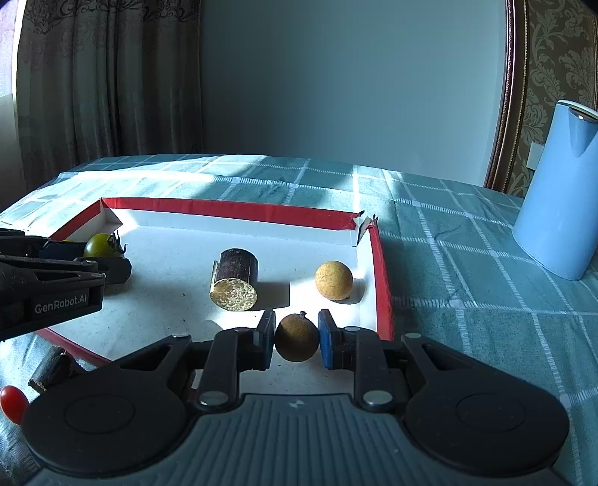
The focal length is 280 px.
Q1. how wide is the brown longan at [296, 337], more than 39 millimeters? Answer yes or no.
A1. No.

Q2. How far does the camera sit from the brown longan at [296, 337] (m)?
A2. It's about 0.125 meters away.

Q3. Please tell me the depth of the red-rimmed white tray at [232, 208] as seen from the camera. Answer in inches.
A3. Close to 10.9 inches.

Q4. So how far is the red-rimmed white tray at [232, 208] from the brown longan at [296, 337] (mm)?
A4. Around 185 millimeters.

